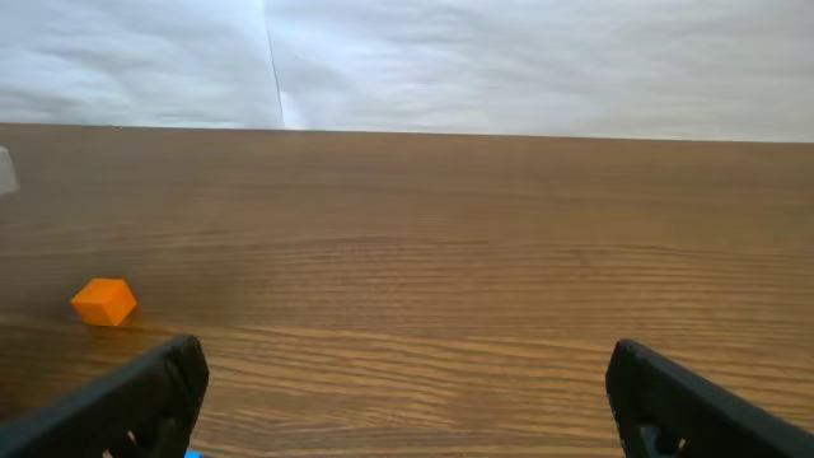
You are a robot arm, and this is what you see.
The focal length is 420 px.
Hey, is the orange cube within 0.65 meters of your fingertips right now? Yes.
